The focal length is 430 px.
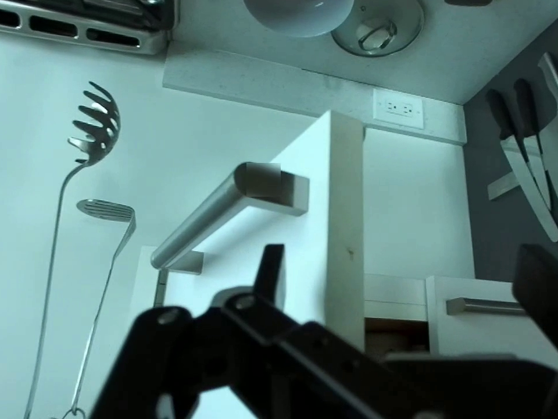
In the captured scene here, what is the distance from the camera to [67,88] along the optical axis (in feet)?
2.63

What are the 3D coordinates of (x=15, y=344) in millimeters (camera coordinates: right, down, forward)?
(-383, 198, 663)

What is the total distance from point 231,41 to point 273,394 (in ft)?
2.77

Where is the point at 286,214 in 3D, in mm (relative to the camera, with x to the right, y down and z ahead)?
(4, 2, 199)

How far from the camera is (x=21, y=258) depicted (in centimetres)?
70.1

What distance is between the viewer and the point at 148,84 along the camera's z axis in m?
0.84

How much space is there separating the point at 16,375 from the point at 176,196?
0.35 meters

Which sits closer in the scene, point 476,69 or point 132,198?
point 132,198

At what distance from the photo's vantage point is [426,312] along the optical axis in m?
0.49

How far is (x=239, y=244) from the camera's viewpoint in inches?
10.42

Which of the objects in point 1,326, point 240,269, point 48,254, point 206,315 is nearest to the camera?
point 206,315

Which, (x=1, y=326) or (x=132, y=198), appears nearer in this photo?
(x=1, y=326)

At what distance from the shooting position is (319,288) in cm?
16.9

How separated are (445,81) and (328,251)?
2.847 ft

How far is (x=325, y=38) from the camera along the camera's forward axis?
81.8cm

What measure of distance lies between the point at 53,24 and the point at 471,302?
2.638 ft

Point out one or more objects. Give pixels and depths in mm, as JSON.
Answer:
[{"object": "handle", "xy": [487, 306], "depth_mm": 451}, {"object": "spaghetti server", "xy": [96, 131], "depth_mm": 435}, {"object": "white cabinet door", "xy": [346, 232], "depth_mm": 176}]

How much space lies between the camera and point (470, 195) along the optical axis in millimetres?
908
